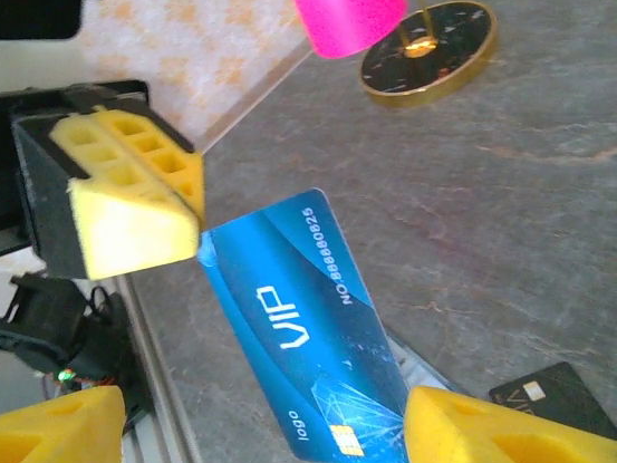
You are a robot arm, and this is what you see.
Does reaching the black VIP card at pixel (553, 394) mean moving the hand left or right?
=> right
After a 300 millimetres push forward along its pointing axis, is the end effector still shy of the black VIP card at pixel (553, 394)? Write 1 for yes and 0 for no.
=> 0
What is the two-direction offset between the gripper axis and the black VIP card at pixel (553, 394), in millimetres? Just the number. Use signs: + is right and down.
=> (186, 137)
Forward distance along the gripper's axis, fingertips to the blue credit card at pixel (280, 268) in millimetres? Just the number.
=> 37
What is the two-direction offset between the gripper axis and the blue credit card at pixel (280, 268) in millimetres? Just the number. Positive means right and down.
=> (4, -13)
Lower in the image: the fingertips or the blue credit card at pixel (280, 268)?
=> the fingertips
